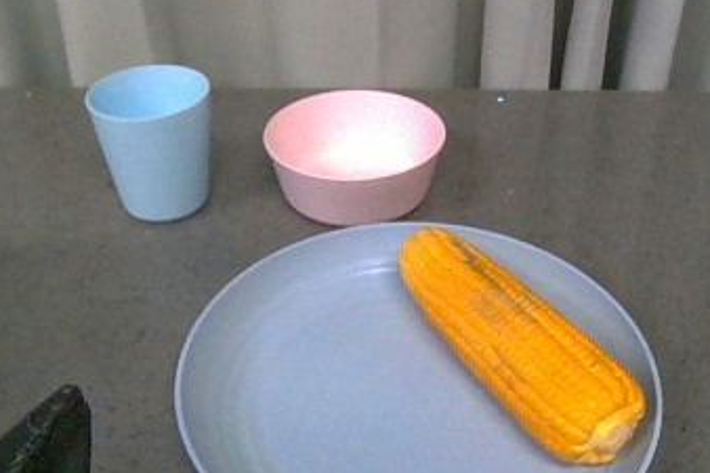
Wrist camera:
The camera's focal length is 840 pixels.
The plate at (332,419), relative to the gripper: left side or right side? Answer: left
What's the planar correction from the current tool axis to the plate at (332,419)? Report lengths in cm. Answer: left by 2.4 and down by 21.4
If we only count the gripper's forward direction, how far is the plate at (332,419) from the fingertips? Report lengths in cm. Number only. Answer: 22.3
